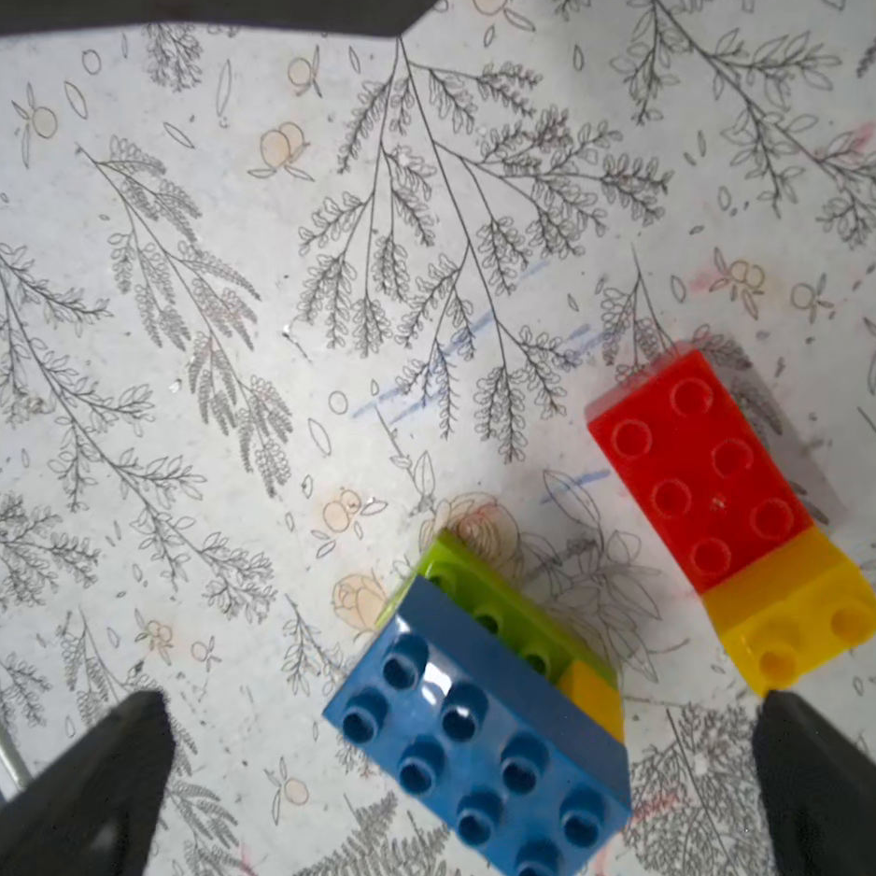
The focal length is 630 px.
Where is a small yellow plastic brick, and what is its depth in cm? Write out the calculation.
Position in the image: (797, 608)
Edges: (727, 653), (858, 570)
Apparent size = sqrt((858 - 727)**2 + (653 - 570)**2) = 155 px
Real size ~ 3.1 cm
Distance from the camera = focal length * real size / apparent size = 630 * 3.1 / 155 = 12.6 cm
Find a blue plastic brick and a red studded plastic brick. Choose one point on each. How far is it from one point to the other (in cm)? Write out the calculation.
Blue plastic brick: at (442, 705), depth ~ 13.5 cm
Red studded plastic brick: at (690, 459), depth ~ 15.0 cm
Offset across the image ~ 7.5 cm
Depth offset = 15.0 - 13.5 = 1.5 cm
Straight-line distance = sqrt(offset across the image**2 + depth offset**2) = sqrt(7.5**2 + 1.5**2) = 7.6 cm
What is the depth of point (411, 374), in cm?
17.9
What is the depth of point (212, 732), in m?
0.203
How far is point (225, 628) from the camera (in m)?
0.198
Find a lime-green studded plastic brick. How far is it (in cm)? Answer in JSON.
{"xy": [510, 615], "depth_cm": 17.2}
